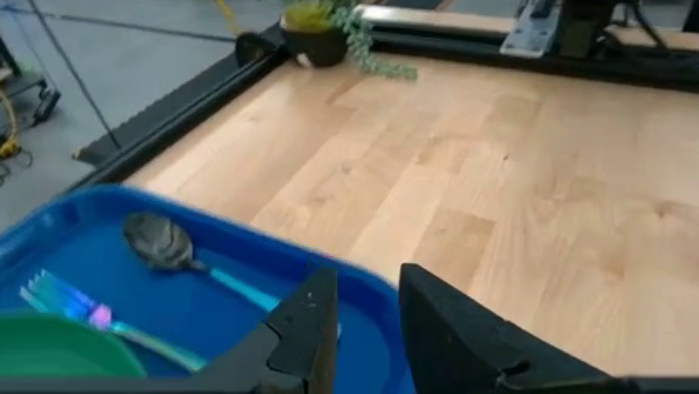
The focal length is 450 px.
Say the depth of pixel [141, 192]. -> 39 cm.
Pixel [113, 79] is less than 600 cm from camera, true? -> Yes.
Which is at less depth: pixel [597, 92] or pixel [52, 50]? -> Pixel [597, 92].
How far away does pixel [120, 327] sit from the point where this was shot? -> 30 cm.
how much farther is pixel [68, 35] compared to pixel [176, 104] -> 104 cm.
